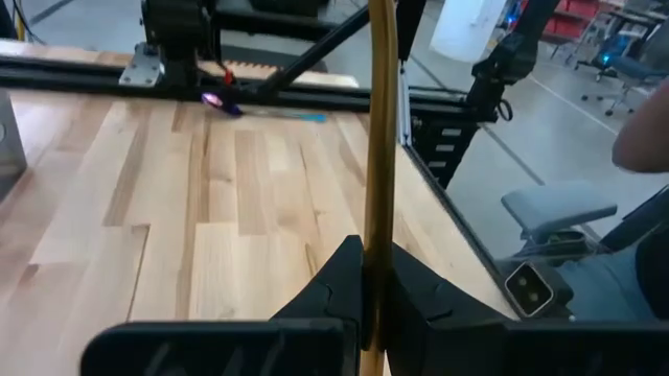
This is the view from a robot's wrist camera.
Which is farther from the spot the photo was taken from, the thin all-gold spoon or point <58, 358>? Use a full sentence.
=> Of the pair the thin all-gold spoon and point <58, 358>, the one farther out is point <58, 358>.
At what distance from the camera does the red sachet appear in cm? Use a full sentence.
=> No red sachet in view, so I can't say.
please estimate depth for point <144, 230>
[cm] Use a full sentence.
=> Relative to the camera, point <144, 230> sits at a depth of 33.8 cm.
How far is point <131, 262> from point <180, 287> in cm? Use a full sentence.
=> The actual distance between point <131, 262> and point <180, 287> is close to 5.4 cm.
